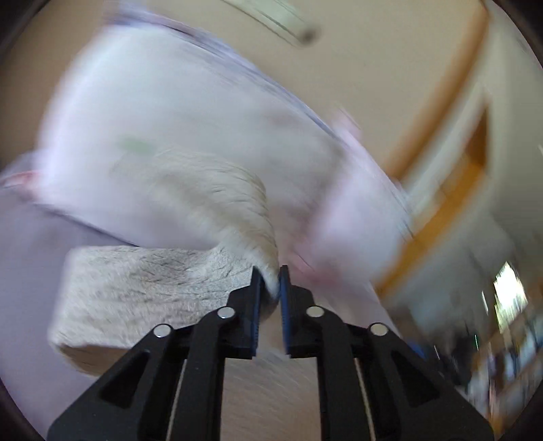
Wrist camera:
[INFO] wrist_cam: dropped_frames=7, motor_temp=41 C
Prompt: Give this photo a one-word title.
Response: Fabric

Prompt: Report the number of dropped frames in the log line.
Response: 7 frames

Prompt: What's the depth of the point at [143, 288] in this frame (m)? Roughly is fine.
Response: 0.14

Prompt: How long would a straight line from the spot at pixel [287, 108] to the point at [143, 288] be (m)? Roughly is fine.
Response: 0.30

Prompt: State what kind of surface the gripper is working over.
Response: It is a soft, pale fabric surface that looks like bedding.

Prompt: Camera distance of the spot at pixel [238, 59] (m)? Roughly is fine.
Response: 0.24

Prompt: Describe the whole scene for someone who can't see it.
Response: A dark gripper with visible screws reaches in from the bottom of a blurry photo, touching or holding a crumpled piece of whitish cloth. Behind it are pale, lilac-tinted fabrics that look like bedding. A tan diagonal edge and some darker, indistinct shapes are on the right.

Prompt: Find the depth of the spot at pixel [406, 110]. Report lengths in m. Roughly is fine.
Response: 0.46

